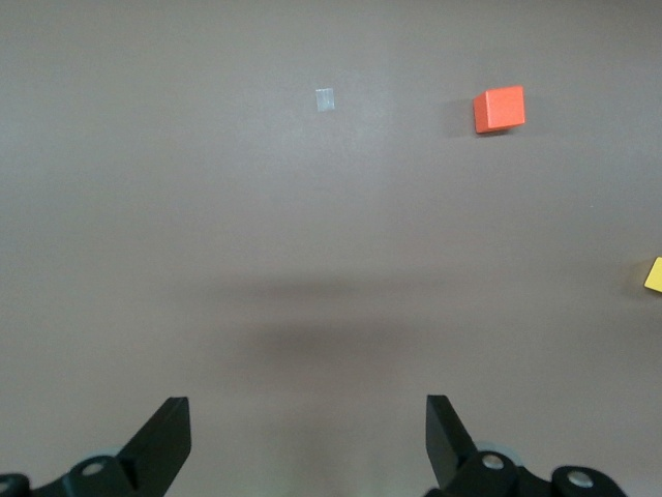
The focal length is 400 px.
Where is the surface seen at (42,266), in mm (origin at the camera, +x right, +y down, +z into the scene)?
(-437, 20, 596)

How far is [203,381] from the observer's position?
629 millimetres

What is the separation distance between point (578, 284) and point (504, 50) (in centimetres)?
36.3

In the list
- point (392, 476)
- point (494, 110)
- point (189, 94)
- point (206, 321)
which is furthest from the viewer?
point (392, 476)

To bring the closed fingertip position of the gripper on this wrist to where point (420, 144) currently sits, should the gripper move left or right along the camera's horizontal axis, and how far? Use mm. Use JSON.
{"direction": "right", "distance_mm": 134}

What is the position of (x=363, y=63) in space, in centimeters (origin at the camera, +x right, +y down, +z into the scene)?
(4.1, -26.3, 55.5)

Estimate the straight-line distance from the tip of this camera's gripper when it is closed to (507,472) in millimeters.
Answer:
84

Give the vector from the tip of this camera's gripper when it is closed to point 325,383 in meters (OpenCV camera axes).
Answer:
(-0.004, 0.144, 0.467)

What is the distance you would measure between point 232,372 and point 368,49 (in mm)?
518

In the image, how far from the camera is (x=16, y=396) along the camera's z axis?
2.064 ft

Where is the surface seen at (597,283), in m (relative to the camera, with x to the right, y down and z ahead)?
(0.404, 0.046, 0.611)

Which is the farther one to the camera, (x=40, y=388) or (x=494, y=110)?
(x=40, y=388)

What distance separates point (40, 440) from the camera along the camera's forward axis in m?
0.642

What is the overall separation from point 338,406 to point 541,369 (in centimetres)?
32.8

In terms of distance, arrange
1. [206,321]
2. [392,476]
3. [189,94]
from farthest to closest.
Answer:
[392,476] → [206,321] → [189,94]

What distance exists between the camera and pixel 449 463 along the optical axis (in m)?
0.120

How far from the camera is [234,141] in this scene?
1.870 ft

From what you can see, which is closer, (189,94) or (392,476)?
(189,94)

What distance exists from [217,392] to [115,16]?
0.563 meters

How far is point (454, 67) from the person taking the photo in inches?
21.97

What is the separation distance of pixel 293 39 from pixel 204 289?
379 mm

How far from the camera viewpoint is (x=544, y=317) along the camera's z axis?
0.618 metres

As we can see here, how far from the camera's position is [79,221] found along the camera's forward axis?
1.923ft

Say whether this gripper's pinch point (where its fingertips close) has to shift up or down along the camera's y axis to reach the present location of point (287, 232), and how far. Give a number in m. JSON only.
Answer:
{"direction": "up", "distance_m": 0.093}

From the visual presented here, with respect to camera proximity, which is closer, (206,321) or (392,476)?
(206,321)

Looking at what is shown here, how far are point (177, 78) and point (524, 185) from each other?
20.48 inches

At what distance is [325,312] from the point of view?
613 mm
